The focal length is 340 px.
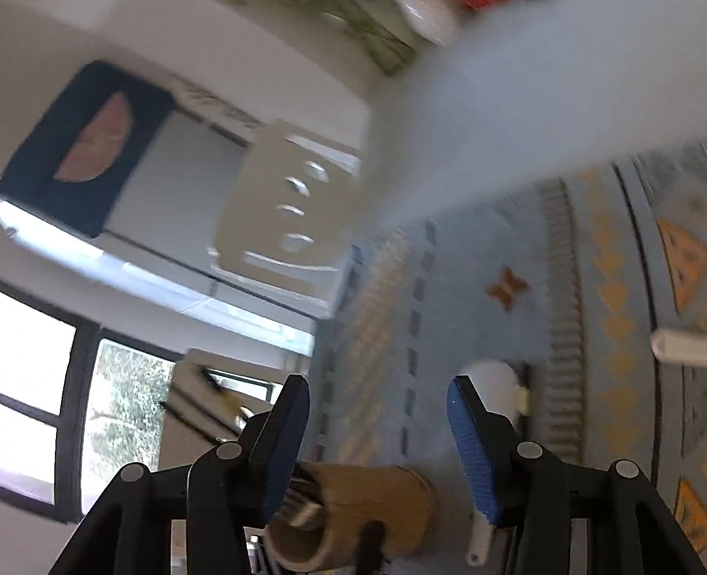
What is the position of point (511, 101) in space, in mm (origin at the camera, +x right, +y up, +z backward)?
(207, 251, -374)

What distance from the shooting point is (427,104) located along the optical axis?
1.705 feet

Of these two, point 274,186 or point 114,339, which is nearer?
point 274,186

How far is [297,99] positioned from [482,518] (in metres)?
0.822

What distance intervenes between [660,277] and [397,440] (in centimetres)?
27.9

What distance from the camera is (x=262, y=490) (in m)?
0.068

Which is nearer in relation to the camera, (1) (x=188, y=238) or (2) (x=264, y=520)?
(2) (x=264, y=520)

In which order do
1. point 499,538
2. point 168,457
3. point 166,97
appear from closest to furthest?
1. point 499,538
2. point 168,457
3. point 166,97

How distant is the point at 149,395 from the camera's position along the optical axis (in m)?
1.424

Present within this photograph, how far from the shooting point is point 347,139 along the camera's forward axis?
31.54 inches

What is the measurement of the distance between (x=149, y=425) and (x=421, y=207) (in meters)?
1.679

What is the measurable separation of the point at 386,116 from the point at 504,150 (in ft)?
1.080

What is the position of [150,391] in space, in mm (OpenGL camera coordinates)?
(-1016, -500, -1428)

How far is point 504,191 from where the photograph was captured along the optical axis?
33.6 cm

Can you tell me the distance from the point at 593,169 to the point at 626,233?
0.088 metres

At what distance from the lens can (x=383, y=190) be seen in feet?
1.678

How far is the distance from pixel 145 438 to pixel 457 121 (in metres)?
1.821

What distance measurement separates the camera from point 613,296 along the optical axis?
205mm

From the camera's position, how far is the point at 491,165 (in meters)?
0.364

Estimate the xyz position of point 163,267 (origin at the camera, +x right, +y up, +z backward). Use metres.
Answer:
(-0.549, 0.060, -0.881)

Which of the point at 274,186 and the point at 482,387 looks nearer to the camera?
the point at 482,387

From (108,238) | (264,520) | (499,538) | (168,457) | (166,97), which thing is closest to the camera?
(264,520)

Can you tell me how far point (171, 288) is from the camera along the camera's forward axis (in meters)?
0.977
